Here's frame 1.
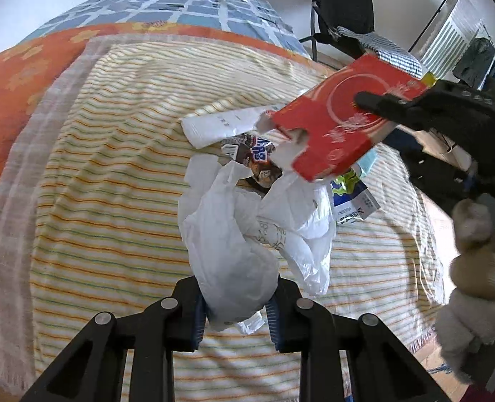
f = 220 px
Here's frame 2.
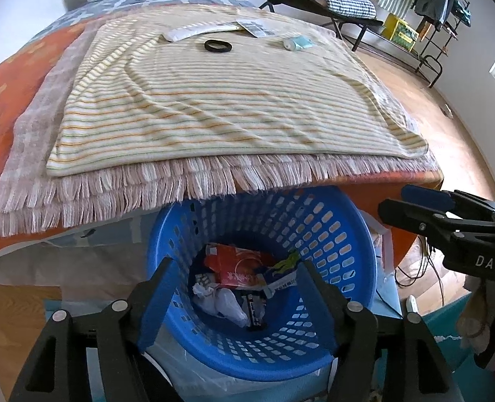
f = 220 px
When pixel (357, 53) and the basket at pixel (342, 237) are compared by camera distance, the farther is pixel (357, 53).
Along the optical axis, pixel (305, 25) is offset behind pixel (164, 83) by 234 mm.
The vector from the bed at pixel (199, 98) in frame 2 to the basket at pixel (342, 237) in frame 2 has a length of 243 mm.
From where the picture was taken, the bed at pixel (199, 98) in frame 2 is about 203 mm away.
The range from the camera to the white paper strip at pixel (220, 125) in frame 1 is 202 mm.
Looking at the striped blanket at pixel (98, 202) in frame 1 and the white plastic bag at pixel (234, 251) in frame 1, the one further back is the striped blanket.
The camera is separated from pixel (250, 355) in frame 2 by 208 mm.
